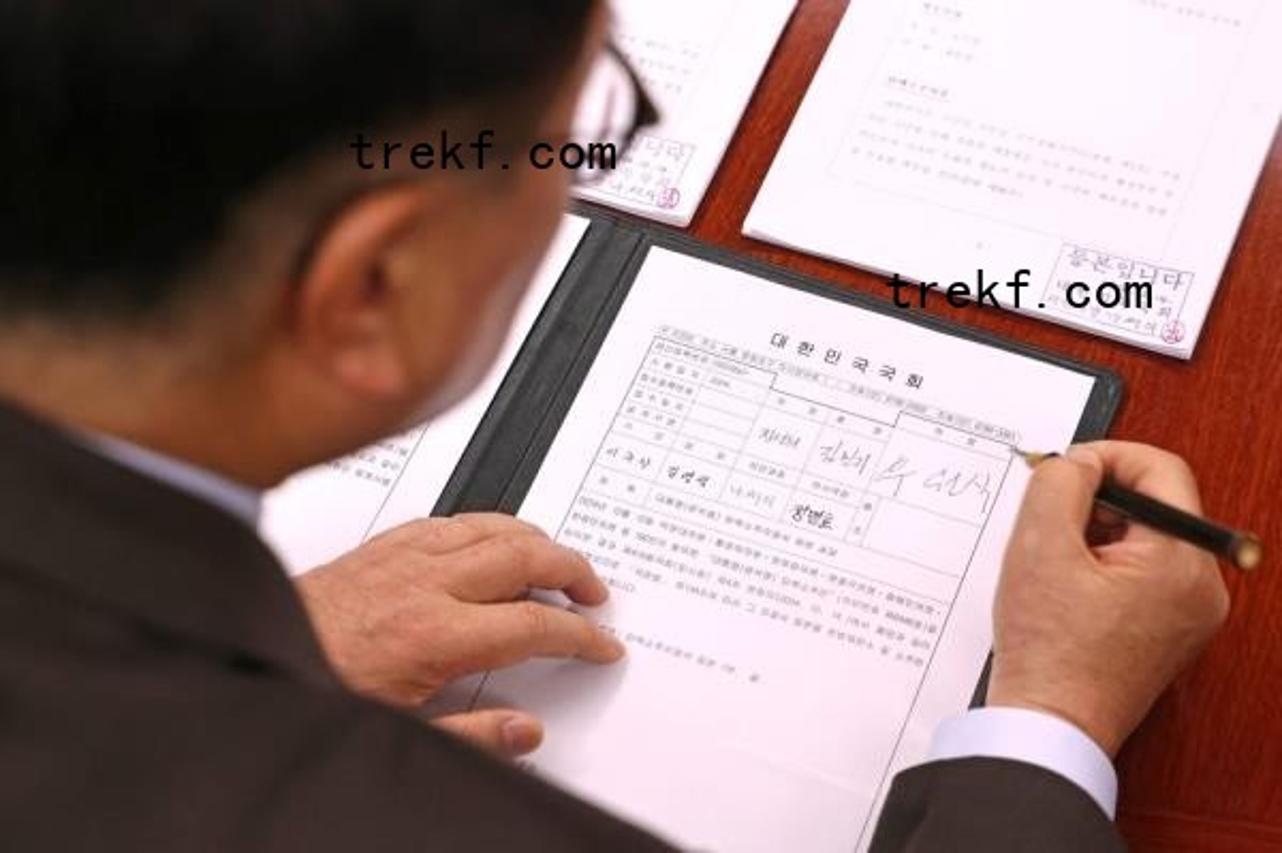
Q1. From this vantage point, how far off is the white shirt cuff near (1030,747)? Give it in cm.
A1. 95.1 centimeters

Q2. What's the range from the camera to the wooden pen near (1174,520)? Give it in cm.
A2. 97.5 centimeters

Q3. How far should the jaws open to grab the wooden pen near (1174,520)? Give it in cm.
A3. 1.1 centimeters

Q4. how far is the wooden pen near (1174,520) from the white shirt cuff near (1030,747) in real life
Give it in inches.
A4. 4.6 inches

